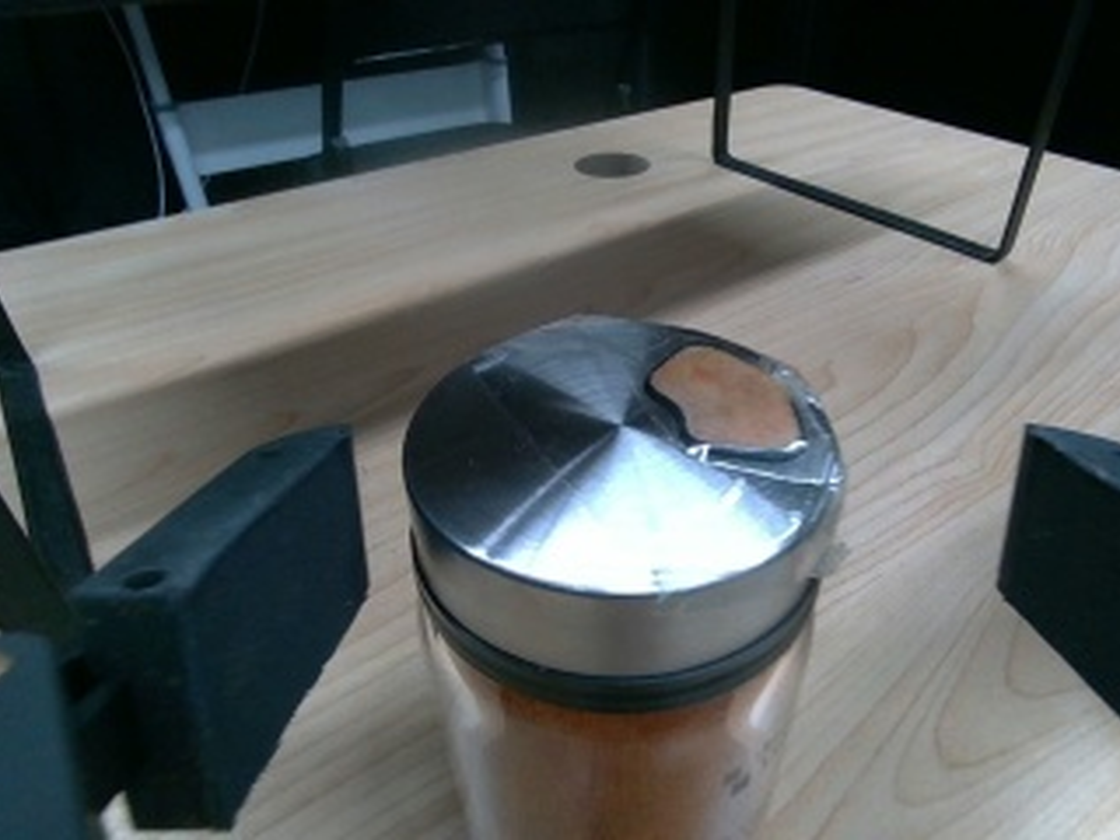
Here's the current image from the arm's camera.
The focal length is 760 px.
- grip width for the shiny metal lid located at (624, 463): 3.4 centimeters
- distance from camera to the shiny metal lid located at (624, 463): 6.3 centimeters
